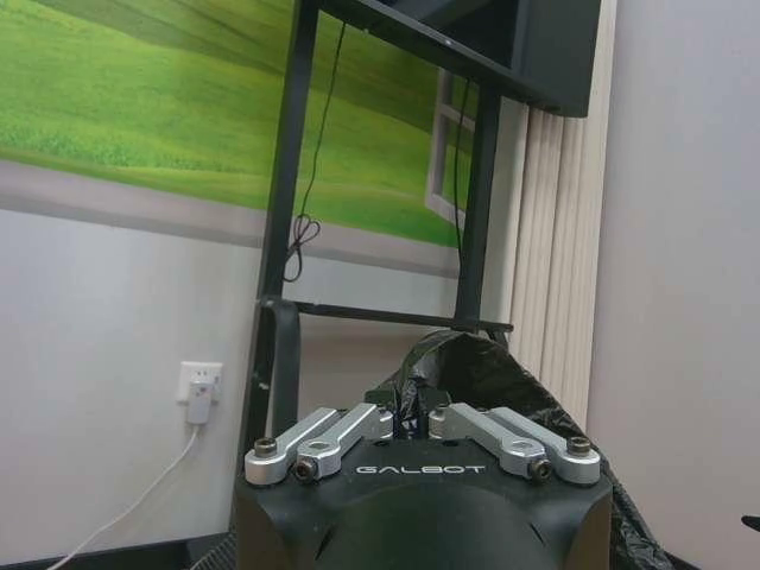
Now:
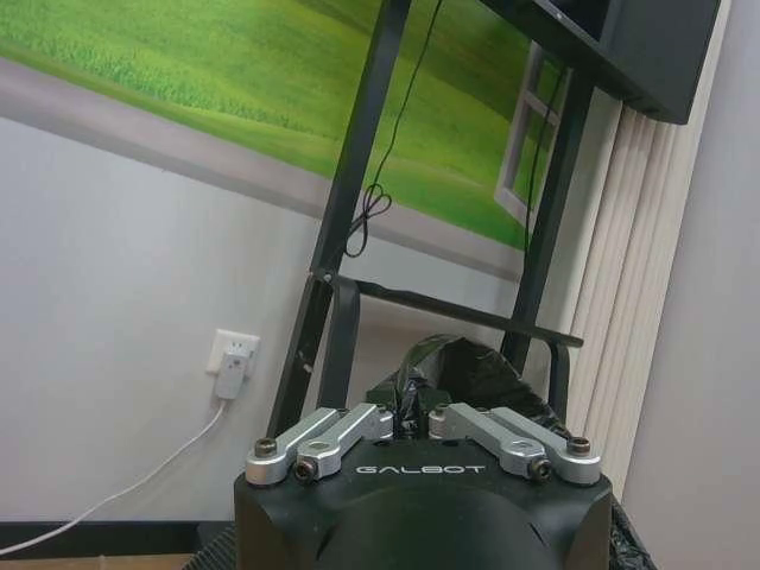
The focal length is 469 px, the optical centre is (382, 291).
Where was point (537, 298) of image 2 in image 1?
[474, 292]
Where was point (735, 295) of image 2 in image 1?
[654, 263]
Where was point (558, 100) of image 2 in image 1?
[470, 106]
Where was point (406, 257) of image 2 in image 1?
[349, 271]
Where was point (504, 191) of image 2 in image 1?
[433, 197]
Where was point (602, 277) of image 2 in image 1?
[533, 263]
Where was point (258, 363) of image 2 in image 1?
[223, 387]
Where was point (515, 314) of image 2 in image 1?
[458, 310]
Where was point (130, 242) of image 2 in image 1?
[89, 296]
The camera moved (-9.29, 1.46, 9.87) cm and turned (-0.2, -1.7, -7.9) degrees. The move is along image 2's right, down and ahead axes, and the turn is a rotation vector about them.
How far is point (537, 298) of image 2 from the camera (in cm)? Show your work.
In image 1: (474, 292)
Lens distortion: small
With the camera's turn undone = (474, 292) rotated by (0.2, 1.7, 7.9) degrees = (488, 304)
Parallax in x = 488 - 537 = -49 px
Pixels from centre = 488 - 382 = 106 px
Depth = (focal length * move right - pixels from centre * move ahead) / parallax = (469 * (-9.29) - 106 * 9.87) / (-49) = (-4357.01 - 1046.22) / (-49) = -5403.23 / (-49) = 110.3 cm
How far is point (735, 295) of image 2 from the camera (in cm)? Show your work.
In image 1: (654, 263)
Lens distortion: small
With the camera's turn undone = (654, 263) rotated by (0.2, 1.7, 7.9) degrees = (674, 300)
Parallax in x = 674 - 735 = -61 px
Pixels from centre = 674 - 382 = 292 px
Depth = (focal length * move right - pixels from centre * move ahead) / parallax = (469 * (-9.29) - 292 * 9.87) / (-61) = (-4357.01 - 2882.04) / (-61) = -7239.05 / (-61) = 118.7 cm
